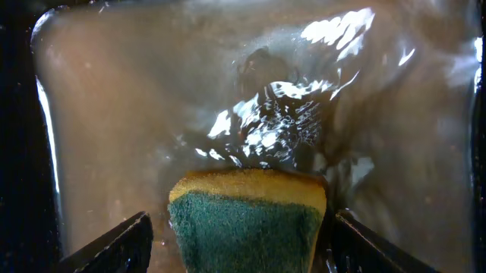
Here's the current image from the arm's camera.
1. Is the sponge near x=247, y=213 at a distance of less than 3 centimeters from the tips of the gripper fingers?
yes
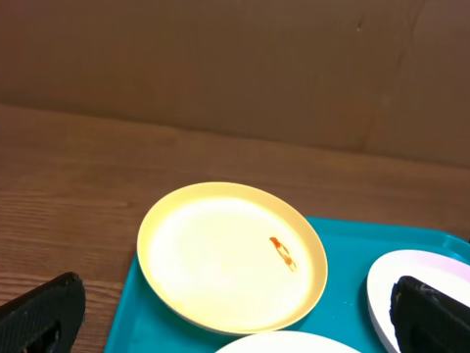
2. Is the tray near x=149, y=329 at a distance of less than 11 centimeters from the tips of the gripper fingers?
no
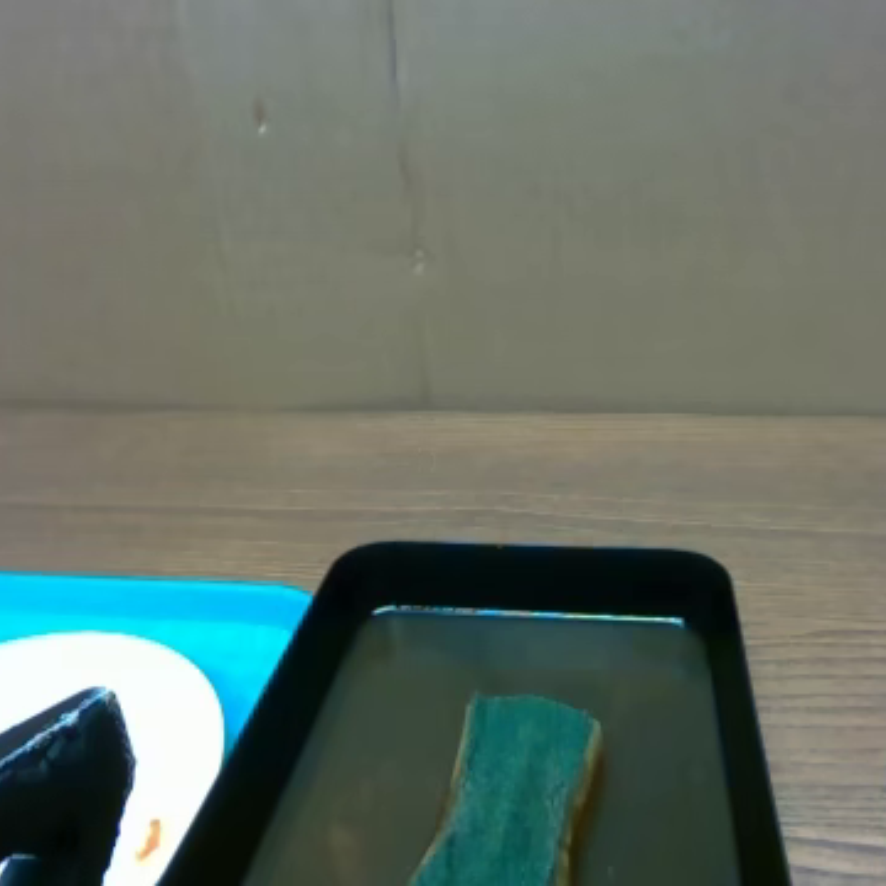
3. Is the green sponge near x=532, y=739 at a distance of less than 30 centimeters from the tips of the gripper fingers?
yes
